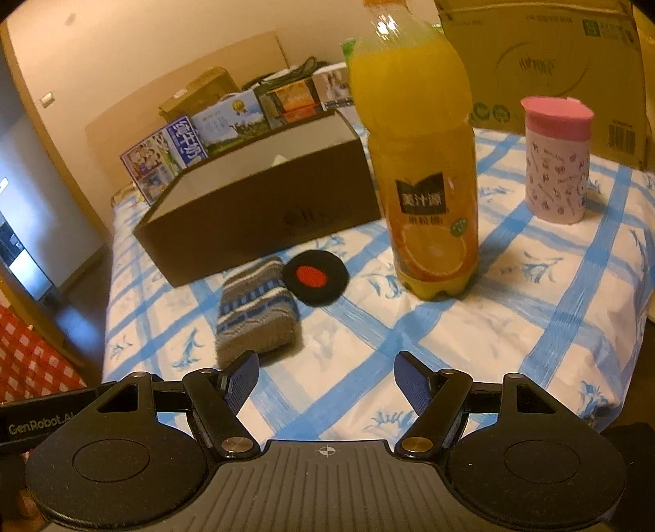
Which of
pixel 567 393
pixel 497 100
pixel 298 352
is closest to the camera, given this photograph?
pixel 567 393

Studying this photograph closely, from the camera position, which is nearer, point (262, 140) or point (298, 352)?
point (298, 352)

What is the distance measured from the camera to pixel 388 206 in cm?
23.8

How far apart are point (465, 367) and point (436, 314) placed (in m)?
0.062

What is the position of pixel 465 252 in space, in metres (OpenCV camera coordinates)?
(0.118, -0.025, 0.244)

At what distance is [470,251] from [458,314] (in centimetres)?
5.7

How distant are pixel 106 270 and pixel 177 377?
8.306ft

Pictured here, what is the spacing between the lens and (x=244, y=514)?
0.133 ft

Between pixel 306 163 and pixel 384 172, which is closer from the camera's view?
pixel 384 172

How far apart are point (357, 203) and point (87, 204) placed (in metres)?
1.821

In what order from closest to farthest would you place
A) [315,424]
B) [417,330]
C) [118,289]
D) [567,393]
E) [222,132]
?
1. [567,393]
2. [315,424]
3. [417,330]
4. [118,289]
5. [222,132]

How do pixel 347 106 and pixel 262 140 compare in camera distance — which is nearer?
pixel 262 140

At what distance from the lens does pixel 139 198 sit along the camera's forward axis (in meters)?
1.086

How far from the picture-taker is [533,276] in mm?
252

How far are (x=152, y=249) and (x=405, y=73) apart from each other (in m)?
0.398

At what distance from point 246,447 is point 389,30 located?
227 millimetres

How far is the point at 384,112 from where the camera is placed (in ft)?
0.587

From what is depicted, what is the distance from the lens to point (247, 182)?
1.142 feet

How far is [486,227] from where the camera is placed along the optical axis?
323 millimetres

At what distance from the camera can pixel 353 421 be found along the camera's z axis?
0.217m

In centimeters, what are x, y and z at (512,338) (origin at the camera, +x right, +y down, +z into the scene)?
(15.3, 4.7, 21.7)

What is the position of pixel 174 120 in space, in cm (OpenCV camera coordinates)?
(-53.3, -56.0, 86.1)

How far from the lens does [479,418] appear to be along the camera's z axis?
6.97 inches
